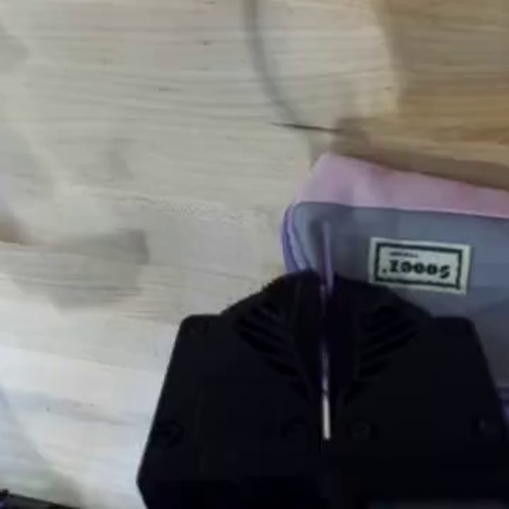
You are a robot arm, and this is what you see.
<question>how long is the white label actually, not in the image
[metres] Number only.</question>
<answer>0.041</answer>
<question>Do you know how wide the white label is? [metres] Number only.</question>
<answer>0.019</answer>
